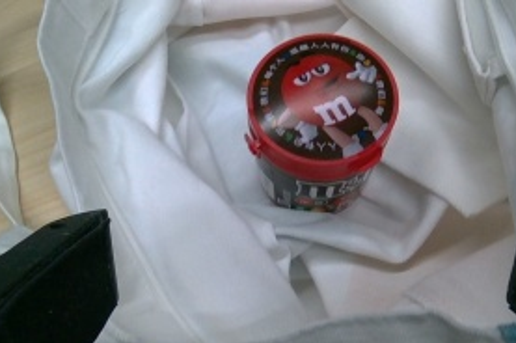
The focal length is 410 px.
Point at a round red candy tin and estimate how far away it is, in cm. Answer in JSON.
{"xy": [323, 94], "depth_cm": 16.7}
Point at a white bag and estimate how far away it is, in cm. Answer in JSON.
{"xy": [226, 274], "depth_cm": 16.6}
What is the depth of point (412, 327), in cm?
11.7
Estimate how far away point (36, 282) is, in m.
0.066
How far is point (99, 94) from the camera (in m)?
0.209
